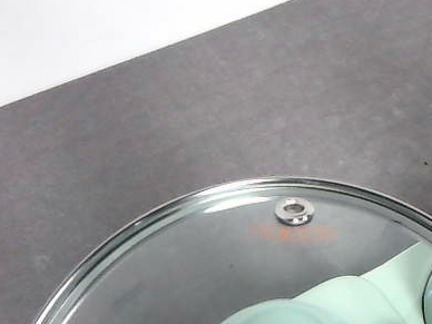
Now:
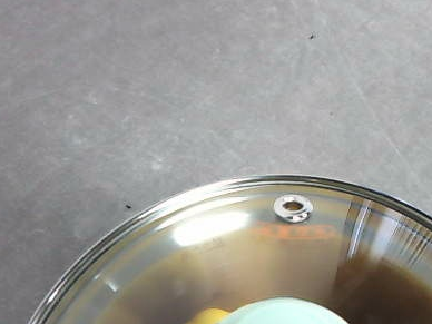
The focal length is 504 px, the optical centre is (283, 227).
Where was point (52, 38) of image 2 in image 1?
[385, 38]
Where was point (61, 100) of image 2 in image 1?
[388, 83]
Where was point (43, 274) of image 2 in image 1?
[369, 188]
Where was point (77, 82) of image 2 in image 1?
[400, 73]
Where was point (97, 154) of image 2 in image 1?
[409, 124]
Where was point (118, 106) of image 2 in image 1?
[426, 96]
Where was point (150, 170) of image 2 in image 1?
out of view
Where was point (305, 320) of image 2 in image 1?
moved
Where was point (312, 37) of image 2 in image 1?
out of view
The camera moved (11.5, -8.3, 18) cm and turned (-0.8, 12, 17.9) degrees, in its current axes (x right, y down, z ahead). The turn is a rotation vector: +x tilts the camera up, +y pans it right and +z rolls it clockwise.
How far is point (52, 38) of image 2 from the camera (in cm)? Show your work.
Match in image 1: (385, 38)
Lens distortion: small
Without the rotation = (385, 38) rotated by (0.8, -12, -17.9) degrees = (216, 26)
Shift in x = 216 - 52 = 164 px
Pixels from centre = 216 - 283 = -67 px
Depth = (focal length * move right - pixels from centre * move ahead) / shift = (504 * 11.5 - (-67) * 18) / 164 = (5796 - (-1206)) / 164 = 7002 / 164 = 42.7 cm
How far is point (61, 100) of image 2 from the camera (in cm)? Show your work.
Match in image 1: (388, 83)
Lens distortion: small
Without the rotation = (388, 83) rotated by (0.8, -12, -17.9) degrees = (233, 68)
Shift in x = 233 - 61 = 172 px
Pixels from centre = 233 - 283 = -50 px
Depth = (focal length * move right - pixels from centre * move ahead) / shift = (504 * 11.5 - (-50) * 18) / 172 = (5796 - (-900)) / 172 = 6696 / 172 = 38.9 cm
